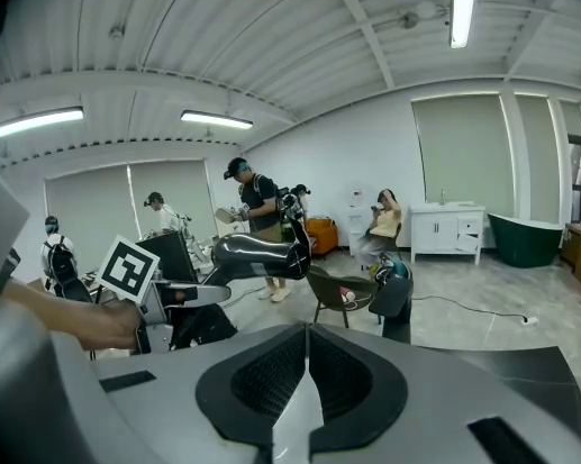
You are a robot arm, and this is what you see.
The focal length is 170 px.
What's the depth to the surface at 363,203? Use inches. Around 107.0 in.
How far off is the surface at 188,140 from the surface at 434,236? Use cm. Around 479.7 cm.
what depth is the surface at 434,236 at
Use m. Around 1.788 m.
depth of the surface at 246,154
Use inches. Around 163.7 in.
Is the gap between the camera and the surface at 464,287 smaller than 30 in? No.
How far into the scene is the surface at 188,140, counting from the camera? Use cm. Around 322.3 cm.
